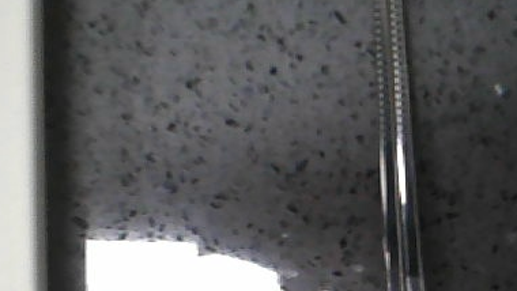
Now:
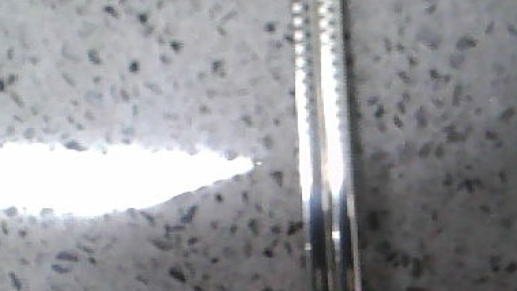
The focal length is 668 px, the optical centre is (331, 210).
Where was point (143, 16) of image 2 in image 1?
[281, 40]
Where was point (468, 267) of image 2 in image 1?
[486, 197]
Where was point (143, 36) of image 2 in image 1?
[280, 51]
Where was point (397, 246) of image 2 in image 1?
[439, 184]
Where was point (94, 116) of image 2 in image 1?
[246, 103]
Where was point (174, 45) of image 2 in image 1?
[298, 57]
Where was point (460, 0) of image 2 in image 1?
[474, 24]
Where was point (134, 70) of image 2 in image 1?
[273, 72]
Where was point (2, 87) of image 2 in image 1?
[190, 86]
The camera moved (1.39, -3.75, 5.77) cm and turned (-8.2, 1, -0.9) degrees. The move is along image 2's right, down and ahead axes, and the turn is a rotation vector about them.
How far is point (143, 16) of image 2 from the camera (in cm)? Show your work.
Match in image 1: (281, 40)
Lens distortion: small
Corrected for the turn = (281, 40) rotated by (8.2, -1, 0.9) degrees = (270, -68)
Disparity in x = 270 − 143 = 127 px
Pixels from centre = 270 − 331 = -61 px
Depth = (focal length × move right − pixels from centre × move ahead) ÷ disparity = (668 × 1.39 − (-61) × 5.77) ÷ 127 = (928.52 − (-351.97)) ÷ 127 = 1280.49 ÷ 127 = 10.1 cm
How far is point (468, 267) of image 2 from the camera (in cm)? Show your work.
Match in image 1: (486, 197)
Lens distortion: small
Corrected for the turn = (486, 197) rotated by (8.2, -1, 0.9) degrees = (477, 103)
Disparity in y = 103 − 267 = -164 px
Pixels from centre = 103 − 210 = -107 px
Depth = (focal length × move down − pixels from centre × move ahead) ÷ disparity = (668 × (-3.75) − (-107) × 5.77) ÷ (-164) = (-2505 − (-617.39)) ÷ (-164) = -1887.61 ÷ (-164) = 11.5 cm
